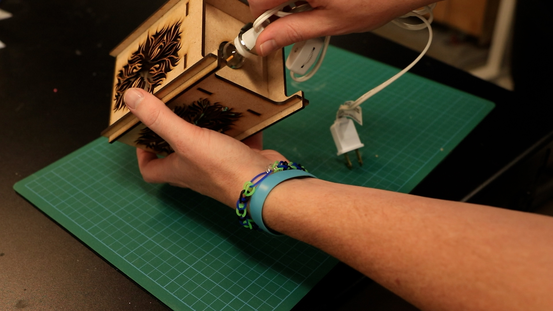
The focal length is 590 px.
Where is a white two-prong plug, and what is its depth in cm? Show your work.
Position in the image: (346, 139)
Opposite edges: (339, 118), (360, 165)
Span in the image = sqrt((360 - 339)^2 + (165 - 118)^2) = 51 px
True span ≈ 5.0 cm
Depth = focal length * true span / span in the image = 590 * 5.0 / 51 = 57.8 cm
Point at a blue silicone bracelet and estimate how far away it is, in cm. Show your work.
Position in the image: (265, 193)
Opposite edges: (252, 218), (288, 169)
Span in the image = sqrt((288 - 252)^2 + (218 - 169)^2) = 61 px
True span ≈ 4.6 cm
Depth = focal length * true span / span in the image = 590 * 4.6 / 61 = 44.5 cm
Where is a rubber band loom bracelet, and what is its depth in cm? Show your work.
Position in the image: (262, 191)
Opposite edges: (240, 224), (292, 162)
Span in the image = sqrt((292 - 240)^2 + (224 - 162)^2) = 81 px
True span ≈ 6.2 cm
Depth = focal length * true span / span in the image = 590 * 6.2 / 81 = 45.2 cm
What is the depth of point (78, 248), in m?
0.485
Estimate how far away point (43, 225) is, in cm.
50.3
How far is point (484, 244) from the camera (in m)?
0.365
